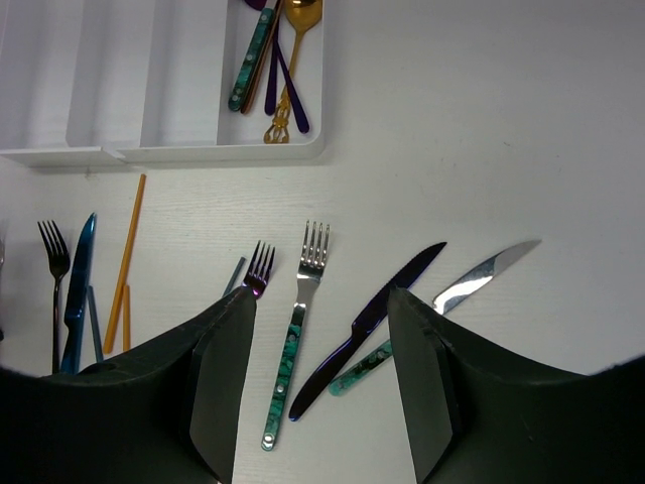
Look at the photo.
Q1. How long is a straight line from the fingertips to the gold spoon?
A1. 14.3 inches

